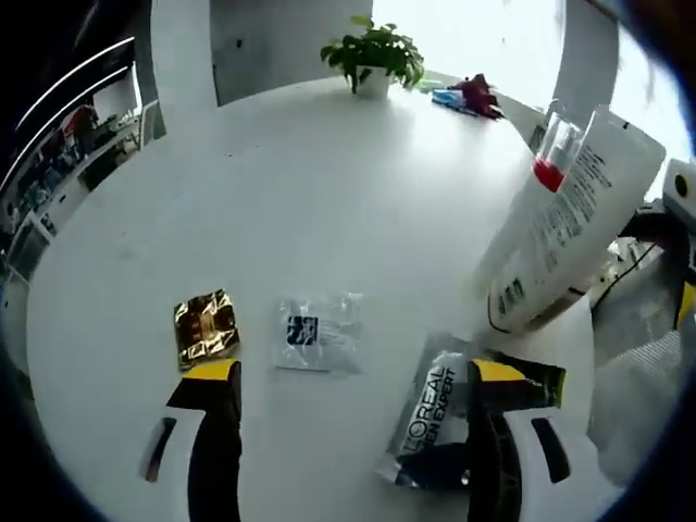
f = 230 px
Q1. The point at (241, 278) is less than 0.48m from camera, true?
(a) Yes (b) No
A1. a

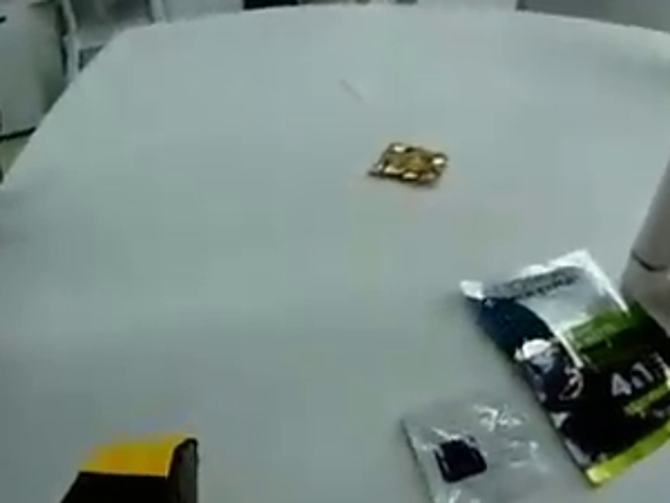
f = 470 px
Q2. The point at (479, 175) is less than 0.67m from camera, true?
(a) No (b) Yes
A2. b

